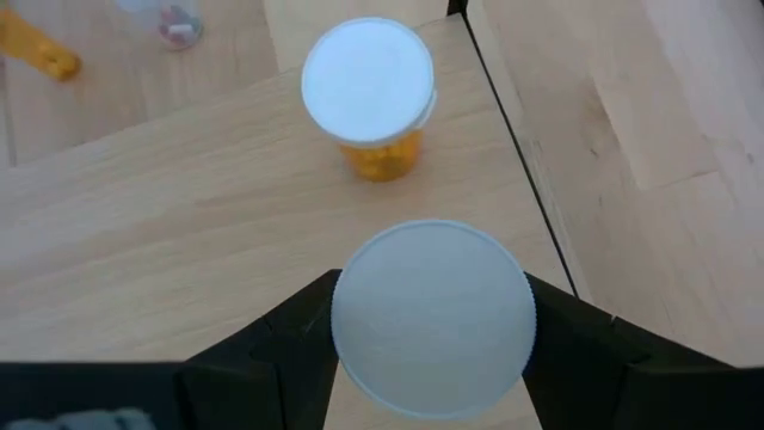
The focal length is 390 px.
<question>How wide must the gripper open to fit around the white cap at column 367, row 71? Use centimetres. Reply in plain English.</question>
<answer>The white cap at column 367, row 71 has a width of 4.5 cm.</answer>
